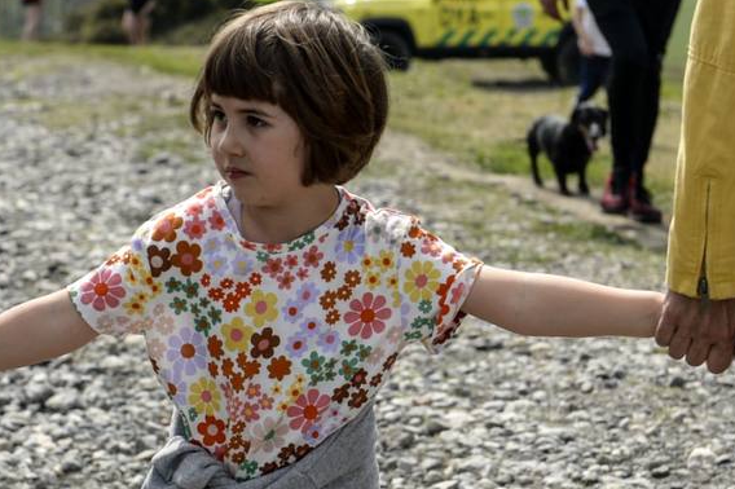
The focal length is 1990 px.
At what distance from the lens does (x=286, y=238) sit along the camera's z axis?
11.4 ft

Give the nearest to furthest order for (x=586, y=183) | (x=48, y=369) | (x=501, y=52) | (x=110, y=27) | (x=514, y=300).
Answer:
1. (x=514, y=300)
2. (x=48, y=369)
3. (x=586, y=183)
4. (x=501, y=52)
5. (x=110, y=27)

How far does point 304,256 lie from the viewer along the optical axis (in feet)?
11.3

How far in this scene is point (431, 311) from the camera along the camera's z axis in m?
3.46

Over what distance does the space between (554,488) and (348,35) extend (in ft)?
11.1

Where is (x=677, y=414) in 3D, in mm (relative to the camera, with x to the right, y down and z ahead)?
(1153, 633, 7420)

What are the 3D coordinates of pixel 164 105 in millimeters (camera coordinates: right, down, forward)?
(-1726, -1186, 16997)

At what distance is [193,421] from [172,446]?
6 centimetres

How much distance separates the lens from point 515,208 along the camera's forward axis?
39.6 ft

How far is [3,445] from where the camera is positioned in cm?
739

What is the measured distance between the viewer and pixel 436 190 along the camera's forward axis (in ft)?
41.8

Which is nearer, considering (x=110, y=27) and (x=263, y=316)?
(x=263, y=316)

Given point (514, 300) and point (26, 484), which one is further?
point (26, 484)

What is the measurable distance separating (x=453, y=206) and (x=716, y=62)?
29.3 feet

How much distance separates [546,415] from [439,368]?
0.91 meters

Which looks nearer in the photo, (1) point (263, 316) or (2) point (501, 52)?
(1) point (263, 316)

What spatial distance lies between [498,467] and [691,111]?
3.67 metres

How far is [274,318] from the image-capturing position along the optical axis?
3420 millimetres

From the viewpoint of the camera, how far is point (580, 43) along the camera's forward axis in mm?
13423

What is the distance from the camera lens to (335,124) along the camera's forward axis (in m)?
3.38

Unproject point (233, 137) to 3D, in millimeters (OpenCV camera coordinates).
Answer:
(-226, -180, 3367)

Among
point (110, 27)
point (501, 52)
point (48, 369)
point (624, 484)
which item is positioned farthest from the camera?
point (110, 27)

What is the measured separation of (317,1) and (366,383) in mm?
705
